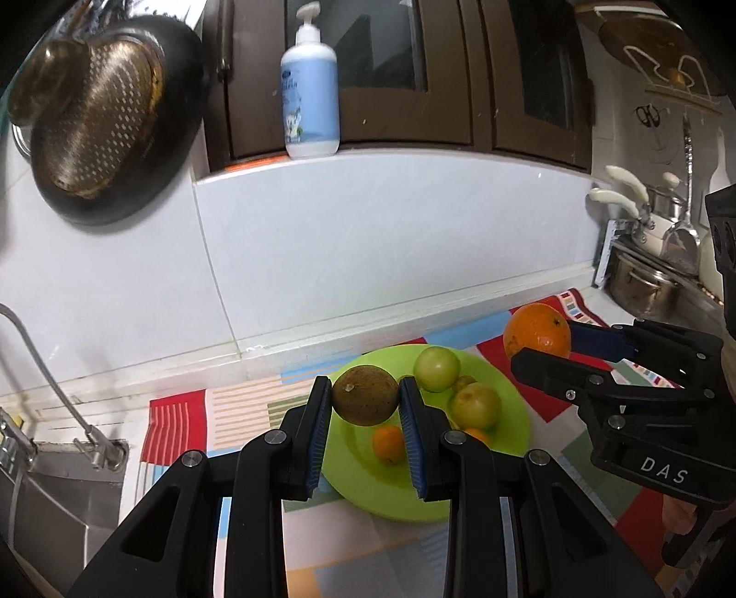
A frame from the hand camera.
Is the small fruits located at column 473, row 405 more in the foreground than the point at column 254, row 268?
Yes
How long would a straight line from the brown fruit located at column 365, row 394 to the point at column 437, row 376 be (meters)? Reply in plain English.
A string stretched from the brown fruit located at column 365, row 394 to the point at column 437, row 376 would measure 0.195 m.
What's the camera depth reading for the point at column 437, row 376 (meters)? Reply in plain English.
The depth of the point at column 437, row 376 is 0.282 m.
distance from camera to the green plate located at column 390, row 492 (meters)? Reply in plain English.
In camera coordinates, the green plate located at column 390, row 492 has a depth of 0.197 m.
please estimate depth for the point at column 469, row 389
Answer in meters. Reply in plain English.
The distance from the camera to the point at column 469, row 389 is 0.242 m.
